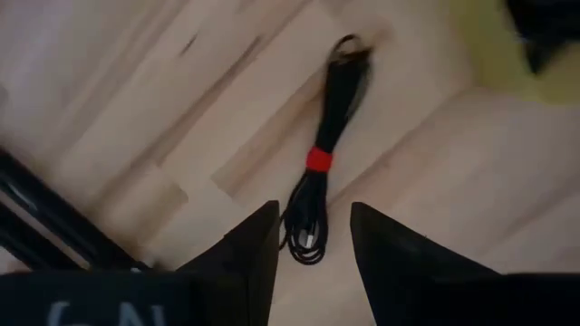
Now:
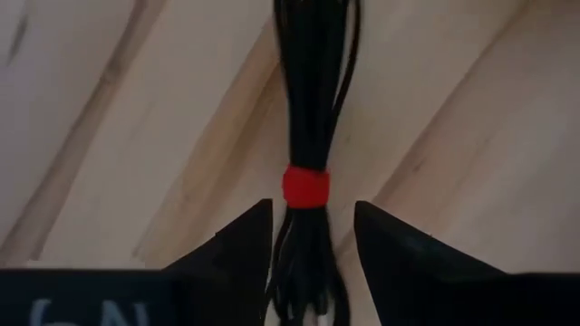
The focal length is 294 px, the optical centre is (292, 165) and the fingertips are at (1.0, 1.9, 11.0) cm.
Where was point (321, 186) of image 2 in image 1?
[327, 161]
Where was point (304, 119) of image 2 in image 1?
[326, 125]
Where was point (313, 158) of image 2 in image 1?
[326, 145]
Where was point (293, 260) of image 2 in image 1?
[302, 200]
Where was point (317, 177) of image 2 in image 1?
[326, 155]
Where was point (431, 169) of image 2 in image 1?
[395, 169]
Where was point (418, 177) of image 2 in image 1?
[387, 170]
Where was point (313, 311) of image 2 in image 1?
[305, 232]
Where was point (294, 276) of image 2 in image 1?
[300, 210]
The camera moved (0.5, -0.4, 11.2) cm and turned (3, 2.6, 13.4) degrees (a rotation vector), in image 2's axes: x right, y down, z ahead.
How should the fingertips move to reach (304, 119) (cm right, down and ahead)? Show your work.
Match in image 1: (326, 125)
Lens distortion: small
Without the rotation = (326, 125) rotated by (-3, -2.6, -13.4) degrees = (304, 135)
Parallax in y = 135 - 119 = 16 px
Pixels from centre = 135 - 165 = -30 px
Depth = (focal length · move down - pixels from centre · move ahead) / parallax = (294 · (-0.4) - (-30) · 11.2) / 16 = (-117.6 - (-336)) / 16 = 218.4 / 16 = 13.7 cm
Right of the camera = (x - centre x) · depth / focal length = (304 - 292) · 13.7 / 294 = 0.6 cm
Down from the camera = (y - centre y) · depth / focal length = (119 - 165) · 13.7 / 294 = -2.1 cm
From the fingertips = (right, down, depth) - fingertips = (0.6, -2.1, 13.7) - (1.0, 1.9, 11.0) = (-0.4, -4.0, 2.7) cm
Between the fingers? no
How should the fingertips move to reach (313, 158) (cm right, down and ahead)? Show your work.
Match in image 1: (326, 145)
Lens distortion: small
Without the rotation = (326, 145) rotated by (-3, -2.6, -13.4) degrees = (309, 155)
Parallax in x = 309 - 313 = -4 px, too small to triangulate
Depth by eye ≈ 13.1 cm
Right of the camera = (x - centre x) · depth / focal length = (313 - 292) · 13.1 / 294 = 0.9 cm
Down from the camera = (y - centre y) · depth / focal length = (158 - 165) · 13.1 / 294 = -0.3 cm
From the fingertips = (right, down, depth) - fingertips = (0.9, -0.3, 13.1) - (1.0, 1.9, 11.0) = (-0.1, -2.2, 2.1) cm
Between the fingers? no
